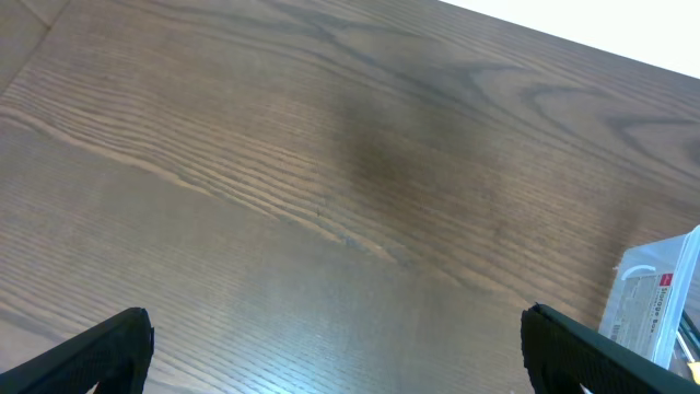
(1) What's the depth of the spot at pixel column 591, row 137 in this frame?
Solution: 42.6 cm
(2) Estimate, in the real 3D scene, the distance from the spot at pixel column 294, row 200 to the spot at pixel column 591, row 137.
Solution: 36.3 cm
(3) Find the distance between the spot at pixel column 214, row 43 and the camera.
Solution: 45.8 cm
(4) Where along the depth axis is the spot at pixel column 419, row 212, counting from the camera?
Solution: 39.9 cm
